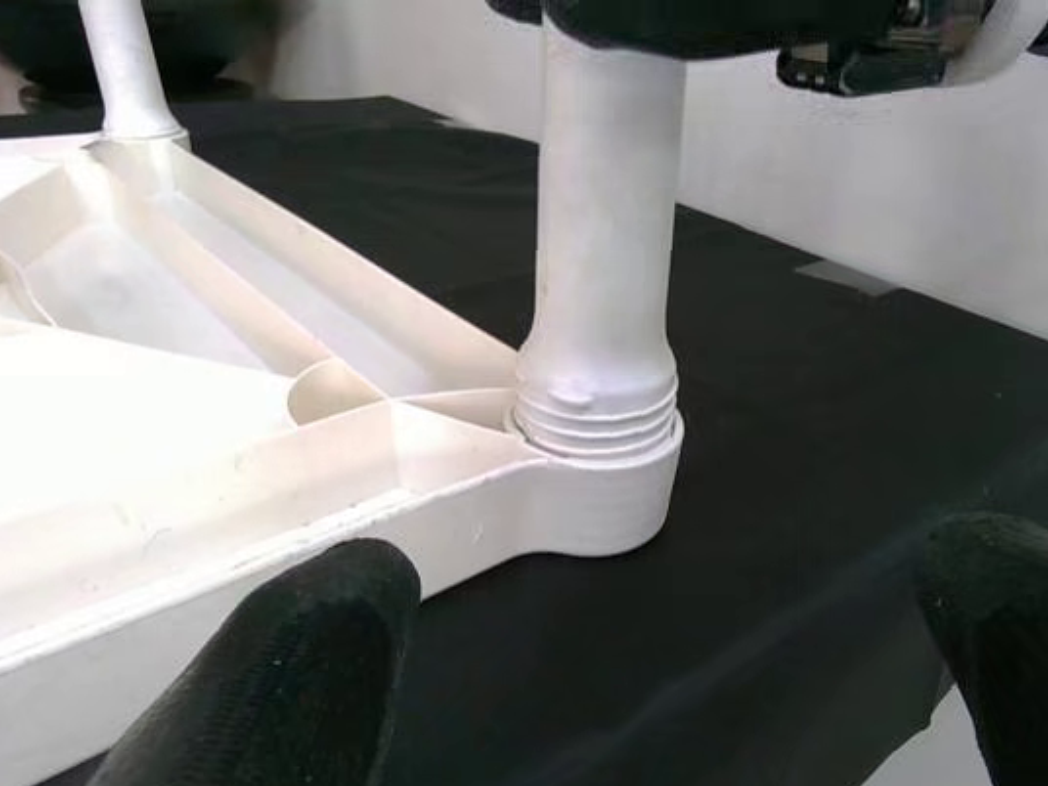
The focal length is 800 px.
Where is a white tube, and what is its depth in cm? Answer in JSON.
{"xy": [595, 360], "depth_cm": 24.3}
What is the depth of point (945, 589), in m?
0.091
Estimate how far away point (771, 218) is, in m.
0.618
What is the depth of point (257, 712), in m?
0.065
